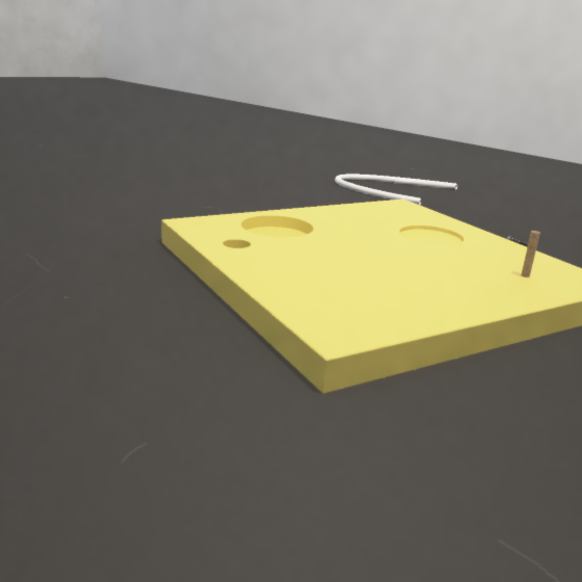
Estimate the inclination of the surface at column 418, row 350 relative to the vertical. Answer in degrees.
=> 0
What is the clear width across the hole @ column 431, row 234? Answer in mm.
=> 45
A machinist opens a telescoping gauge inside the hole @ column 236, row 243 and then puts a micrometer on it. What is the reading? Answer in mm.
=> 18
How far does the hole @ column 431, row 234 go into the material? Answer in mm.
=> 3
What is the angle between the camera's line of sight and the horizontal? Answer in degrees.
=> 23
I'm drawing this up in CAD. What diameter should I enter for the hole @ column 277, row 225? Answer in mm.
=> 51
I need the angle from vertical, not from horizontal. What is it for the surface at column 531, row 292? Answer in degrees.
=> 90
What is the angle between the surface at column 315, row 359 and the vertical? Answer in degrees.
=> 1
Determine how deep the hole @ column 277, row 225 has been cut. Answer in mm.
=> 9
